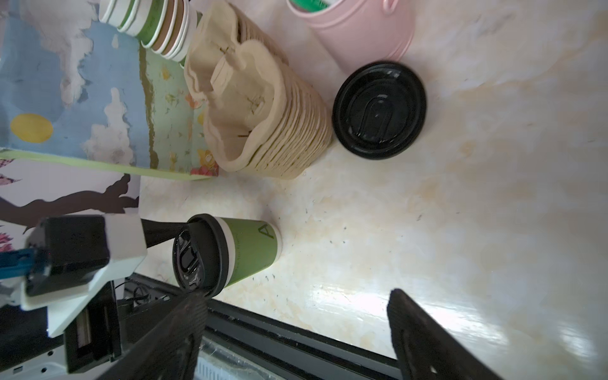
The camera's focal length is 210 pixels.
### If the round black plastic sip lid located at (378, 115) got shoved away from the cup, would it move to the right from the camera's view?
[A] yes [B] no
[A] yes

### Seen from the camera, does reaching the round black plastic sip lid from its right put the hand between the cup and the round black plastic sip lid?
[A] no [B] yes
[A] no

